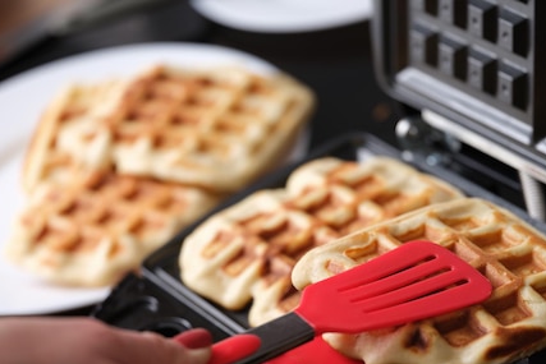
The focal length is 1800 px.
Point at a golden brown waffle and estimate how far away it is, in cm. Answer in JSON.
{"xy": [487, 326], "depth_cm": 68.9}
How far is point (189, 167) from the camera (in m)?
0.97
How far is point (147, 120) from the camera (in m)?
1.02
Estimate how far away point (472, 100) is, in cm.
82.7
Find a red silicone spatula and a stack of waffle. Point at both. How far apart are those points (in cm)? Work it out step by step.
Red silicone spatula: at (349, 310), depth ≈ 67.1 cm
Stack of waffle: at (146, 162), depth ≈ 98.2 cm
Offset across the image ≈ 12.5 cm
Depth offset = 98.2 − 67.1 = 31.1 cm
Total distance = √(offset across the image² + depth offset²) = √(12.5² + 31.1²) = 33.5 cm
